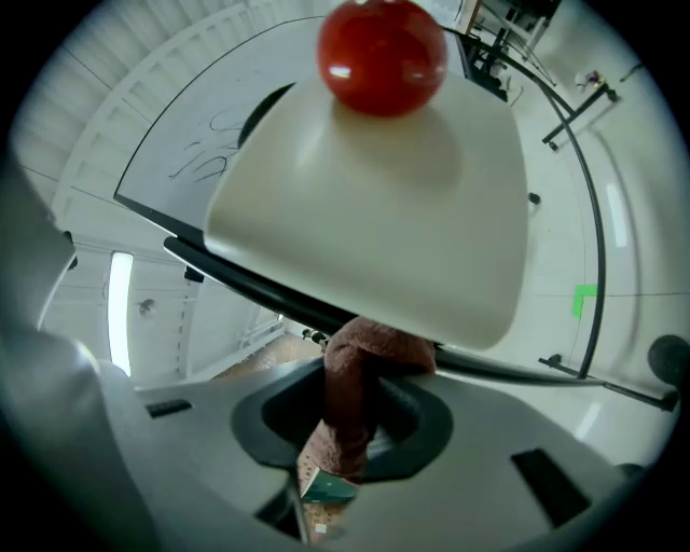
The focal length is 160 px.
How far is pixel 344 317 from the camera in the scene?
120 mm

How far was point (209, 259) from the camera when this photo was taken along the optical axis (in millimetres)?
132

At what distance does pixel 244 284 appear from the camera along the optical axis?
126 millimetres

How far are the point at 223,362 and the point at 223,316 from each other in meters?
0.848

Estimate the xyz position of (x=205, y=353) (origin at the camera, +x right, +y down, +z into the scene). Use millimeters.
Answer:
(-2301, 1352, 2127)

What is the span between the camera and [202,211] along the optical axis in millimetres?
147

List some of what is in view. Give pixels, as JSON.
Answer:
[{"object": "brown cloth", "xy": [352, 415]}]

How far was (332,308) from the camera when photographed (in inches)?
4.77

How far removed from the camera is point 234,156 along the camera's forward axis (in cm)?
15.0

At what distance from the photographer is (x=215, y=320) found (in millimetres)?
2272

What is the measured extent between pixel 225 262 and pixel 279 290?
6.2 cm

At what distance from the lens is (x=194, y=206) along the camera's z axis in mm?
149

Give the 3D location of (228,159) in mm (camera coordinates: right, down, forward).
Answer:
(-138, -139, 151)
